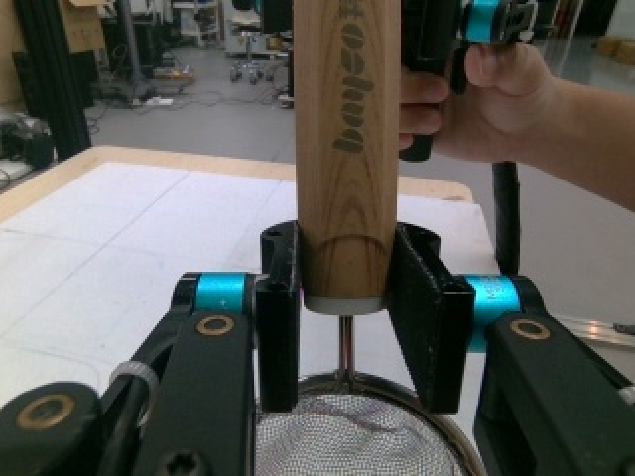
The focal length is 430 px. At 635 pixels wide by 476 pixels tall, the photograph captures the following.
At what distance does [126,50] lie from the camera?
3.425 m

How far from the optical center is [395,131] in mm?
97

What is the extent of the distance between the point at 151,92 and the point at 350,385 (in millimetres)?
3716

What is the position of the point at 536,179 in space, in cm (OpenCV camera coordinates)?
(118.4, -31.7, 235.9)

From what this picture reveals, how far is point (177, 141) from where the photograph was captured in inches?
102.50

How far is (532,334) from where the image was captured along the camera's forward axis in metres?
0.070

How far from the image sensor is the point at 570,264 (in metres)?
1.659

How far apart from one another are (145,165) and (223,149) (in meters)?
1.975

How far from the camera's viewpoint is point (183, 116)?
308.1 centimetres

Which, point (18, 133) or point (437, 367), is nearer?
point (437, 367)

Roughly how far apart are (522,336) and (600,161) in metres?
0.276

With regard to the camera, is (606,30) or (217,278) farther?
(606,30)

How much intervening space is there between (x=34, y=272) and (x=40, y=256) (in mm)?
27

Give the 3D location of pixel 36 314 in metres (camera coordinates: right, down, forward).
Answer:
(-0.220, 0.060, 0.328)

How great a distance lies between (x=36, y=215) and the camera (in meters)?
0.458

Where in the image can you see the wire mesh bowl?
(350,441)

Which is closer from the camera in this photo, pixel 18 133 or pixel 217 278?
pixel 217 278

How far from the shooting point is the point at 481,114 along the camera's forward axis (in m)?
0.268
